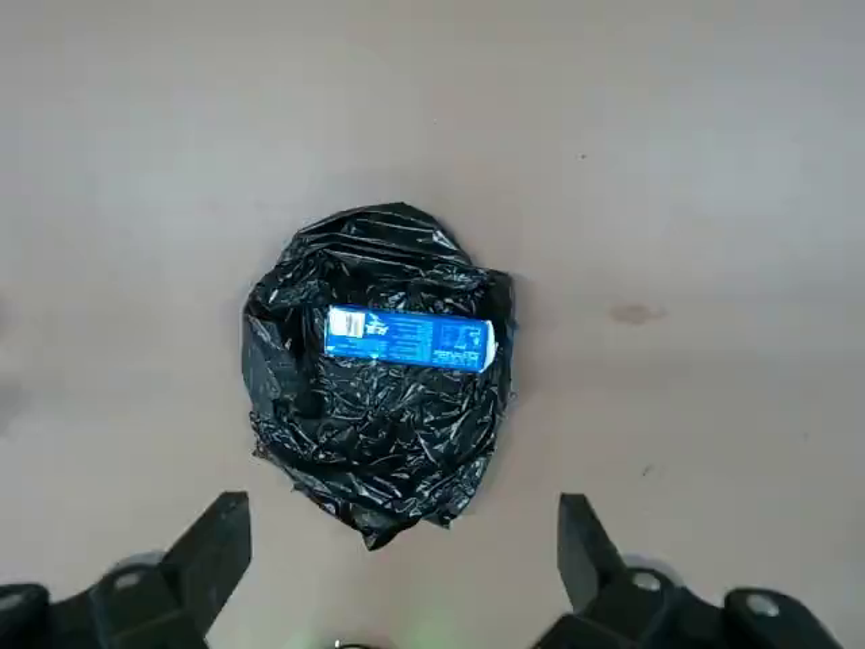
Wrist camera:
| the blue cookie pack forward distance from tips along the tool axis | 42 centimetres. |
